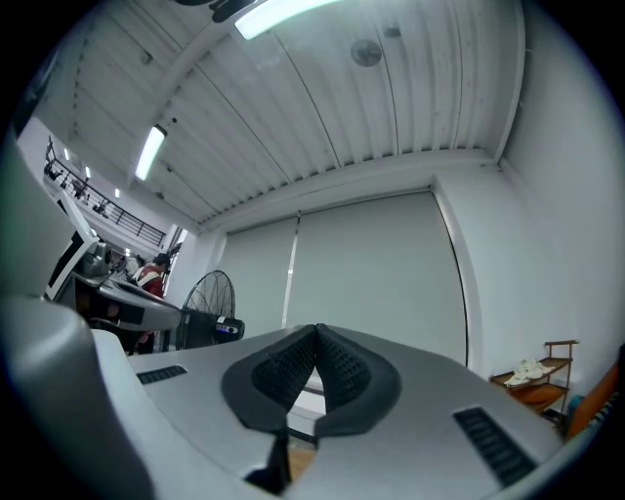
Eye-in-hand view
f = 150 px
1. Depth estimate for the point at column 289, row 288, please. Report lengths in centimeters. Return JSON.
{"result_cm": 178}
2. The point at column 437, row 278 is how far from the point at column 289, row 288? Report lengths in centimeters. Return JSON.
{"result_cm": 162}
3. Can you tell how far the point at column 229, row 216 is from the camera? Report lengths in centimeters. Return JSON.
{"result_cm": 266}
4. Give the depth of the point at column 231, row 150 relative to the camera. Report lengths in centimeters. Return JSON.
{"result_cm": 164}
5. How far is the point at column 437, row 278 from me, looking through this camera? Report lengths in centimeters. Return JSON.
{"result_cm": 115}
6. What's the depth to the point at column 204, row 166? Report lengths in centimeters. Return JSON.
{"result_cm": 182}
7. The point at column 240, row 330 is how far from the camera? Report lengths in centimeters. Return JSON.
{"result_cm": 90}
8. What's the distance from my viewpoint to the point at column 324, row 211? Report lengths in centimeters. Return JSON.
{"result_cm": 208}
